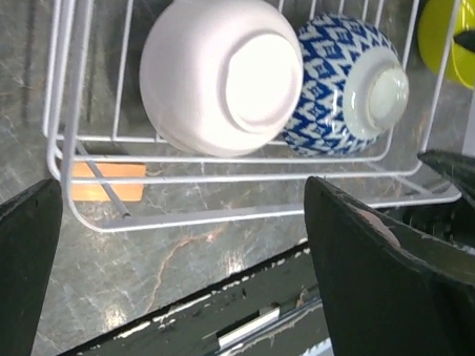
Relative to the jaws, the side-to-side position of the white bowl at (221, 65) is 2 cm right.
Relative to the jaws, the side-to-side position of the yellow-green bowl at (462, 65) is 28 cm right.
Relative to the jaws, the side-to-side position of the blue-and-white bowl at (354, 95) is 12 cm right.
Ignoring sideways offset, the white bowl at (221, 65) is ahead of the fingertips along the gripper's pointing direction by 10 cm.
